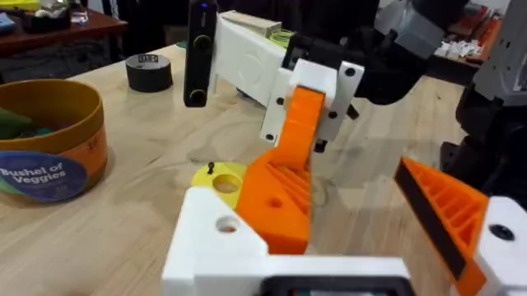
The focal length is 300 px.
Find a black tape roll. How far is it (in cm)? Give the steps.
Pixel: (149, 73)
Endpoints: (128, 75), (170, 70)
Size in pixels = √((170 − 128)² + (75 − 70)²) = 42 px
Real size ≈ 8.0 cm
Distance from the camera = focal length × real size ÷ size in pixels = 300 × 8.0 ÷ 42 = 57.1 cm
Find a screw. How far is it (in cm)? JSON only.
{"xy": [498, 229], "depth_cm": 14.4}
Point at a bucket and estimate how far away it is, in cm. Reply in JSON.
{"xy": [52, 163], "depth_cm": 30.9}
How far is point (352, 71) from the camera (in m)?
0.246
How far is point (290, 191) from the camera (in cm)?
17.1
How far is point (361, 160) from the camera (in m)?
0.492
